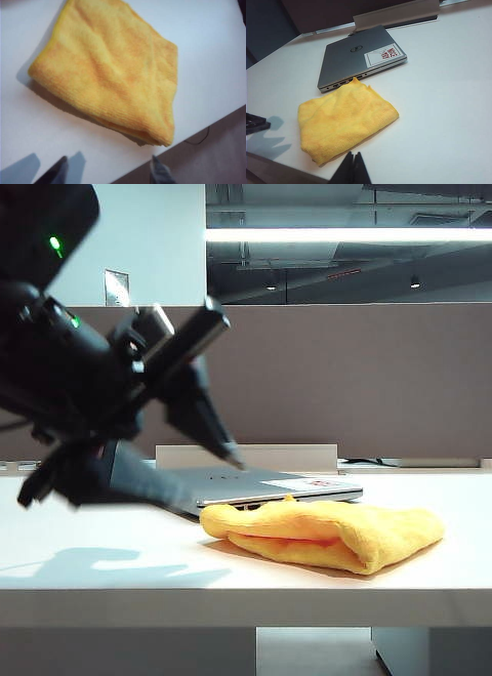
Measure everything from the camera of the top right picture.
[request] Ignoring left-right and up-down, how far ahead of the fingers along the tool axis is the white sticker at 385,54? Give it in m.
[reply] 0.374 metres
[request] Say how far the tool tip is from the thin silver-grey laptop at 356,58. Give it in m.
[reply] 0.421 metres
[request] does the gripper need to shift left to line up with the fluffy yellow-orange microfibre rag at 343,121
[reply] yes
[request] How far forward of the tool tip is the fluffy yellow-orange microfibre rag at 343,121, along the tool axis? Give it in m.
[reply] 0.165 metres
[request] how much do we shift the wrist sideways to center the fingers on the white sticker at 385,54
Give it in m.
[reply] 0.038 metres right
